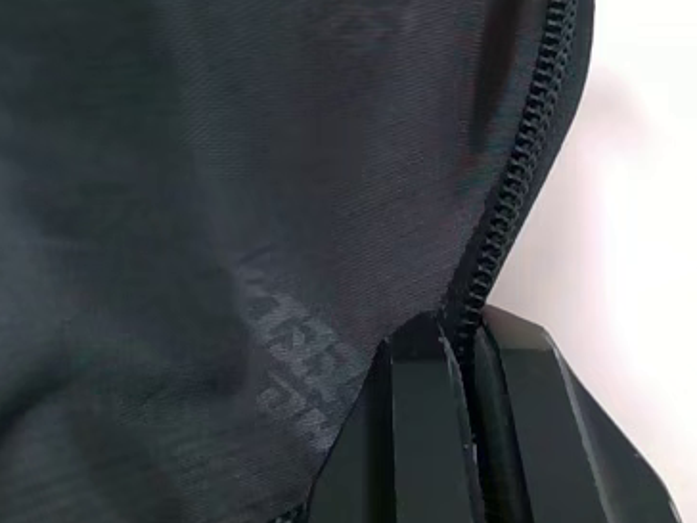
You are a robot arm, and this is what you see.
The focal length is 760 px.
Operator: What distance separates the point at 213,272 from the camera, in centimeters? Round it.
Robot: 11 cm
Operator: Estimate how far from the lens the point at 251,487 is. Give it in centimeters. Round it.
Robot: 10 cm
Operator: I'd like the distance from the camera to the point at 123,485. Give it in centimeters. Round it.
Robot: 10 cm
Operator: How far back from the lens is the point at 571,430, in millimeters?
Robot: 68 mm
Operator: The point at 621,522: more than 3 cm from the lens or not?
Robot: yes
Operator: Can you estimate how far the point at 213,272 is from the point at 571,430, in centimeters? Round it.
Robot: 6 cm
